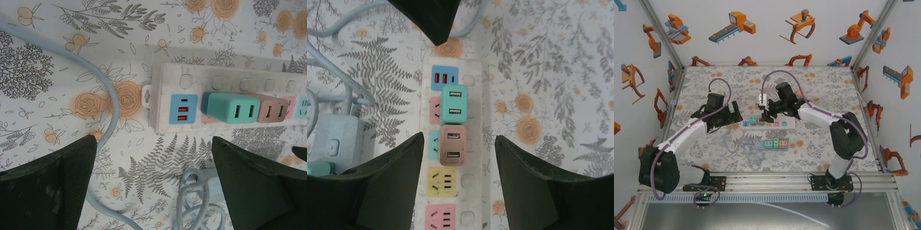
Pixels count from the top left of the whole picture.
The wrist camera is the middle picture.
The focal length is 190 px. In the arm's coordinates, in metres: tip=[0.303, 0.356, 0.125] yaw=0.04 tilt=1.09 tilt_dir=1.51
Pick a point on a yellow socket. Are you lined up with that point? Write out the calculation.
Yellow socket: pixel (441, 181)
Where the gripper would land, going straight down: (452, 141)
Gap right in the picture ≈ -0.006 m
Gap up in the picture ≈ -0.043 m
Picture right, in the arm's axes = (cos(yaw), sin(yaw)) = (cos(0.04), sin(0.04)) = (0.999, 0.040)
Picture up, in the arm's axes = (-sin(yaw), cos(yaw)) = (-0.040, 0.999)
Move = gap right × picture right + gap up × picture up = -0.006 × (0.999, 0.040) + (-0.043) × (-0.040, 0.999) = (-0.004, -0.043) m
Target = tip + move = (0.303, 0.356) + (-0.004, -0.043) = (0.299, 0.313) m
Length of the move = √((-0.004)² + (-0.043)²) = 0.043 m
Lined up (within 0.02 m)? 0.043 ≥ 0.02, so no
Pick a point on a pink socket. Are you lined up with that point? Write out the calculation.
Pink socket: pixel (440, 215)
Where the gripper would land, going straight down: (452, 141)
Gap right in the picture ≈ -0.006 m
Gap up in the picture ≈ -0.080 m
Picture right, in the arm's axes = (cos(yaw), sin(yaw)) = (cos(0.04), sin(0.04)) = (0.999, 0.040)
Picture up, in the arm's axes = (-sin(yaw), cos(yaw)) = (-0.040, 0.999)
Move = gap right × picture right + gap up × picture up = -0.006 × (0.999, 0.040) + (-0.080) × (-0.040, 0.999) = (-0.003, -0.080) m
Target = tip + move = (0.303, 0.356) + (-0.003, -0.080) = (0.300, 0.276) m
Length of the move = √((-0.003)² + (-0.080)²) = 0.080 m
Lined up (within 0.02 m)? 0.080 ≥ 0.02, so no
